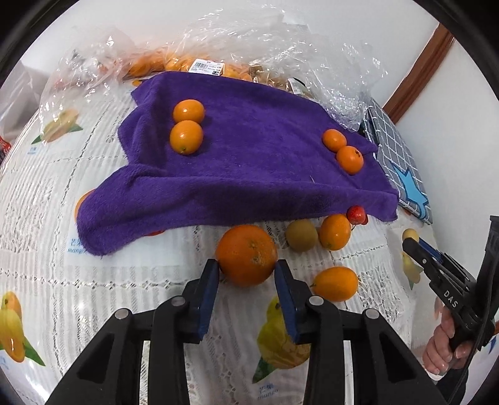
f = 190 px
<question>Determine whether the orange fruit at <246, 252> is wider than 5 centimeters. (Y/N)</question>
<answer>N</answer>
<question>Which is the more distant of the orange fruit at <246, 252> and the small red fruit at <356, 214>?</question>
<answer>The small red fruit</answer>
